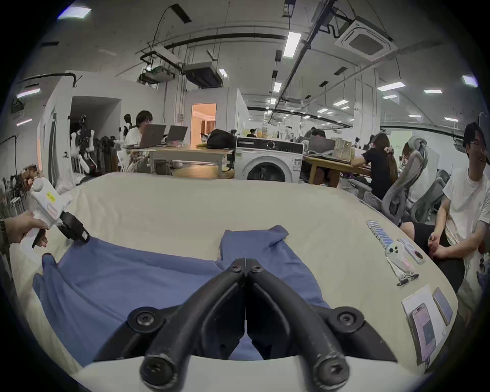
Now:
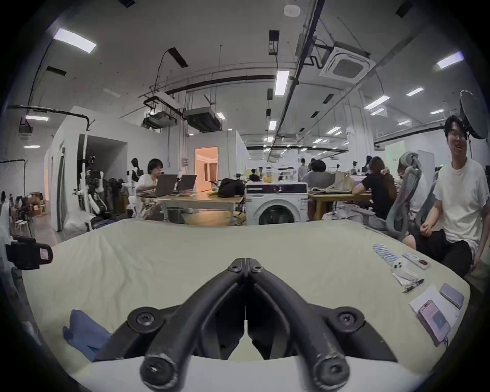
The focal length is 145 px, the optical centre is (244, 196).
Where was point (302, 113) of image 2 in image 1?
[311, 80]
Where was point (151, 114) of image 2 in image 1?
[148, 69]
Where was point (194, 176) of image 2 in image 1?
[184, 128]
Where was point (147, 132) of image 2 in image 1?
[143, 87]
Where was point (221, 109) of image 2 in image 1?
[224, 66]
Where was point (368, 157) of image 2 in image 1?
[372, 135]
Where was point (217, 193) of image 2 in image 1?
[206, 144]
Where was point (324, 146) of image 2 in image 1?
[329, 117]
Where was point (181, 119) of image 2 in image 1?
[180, 74]
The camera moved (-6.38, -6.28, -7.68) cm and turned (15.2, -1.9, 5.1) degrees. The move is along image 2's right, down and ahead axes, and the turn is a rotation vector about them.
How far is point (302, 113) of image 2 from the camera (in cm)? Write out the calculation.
Match in image 1: (311, 80)
Lens distortion: too large to triangulate
Estimated depth ~ 667.4 cm
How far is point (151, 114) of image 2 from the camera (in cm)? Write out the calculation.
Match in image 1: (148, 69)
Lens distortion: too large to triangulate
Estimated depth ~ 419.7 cm
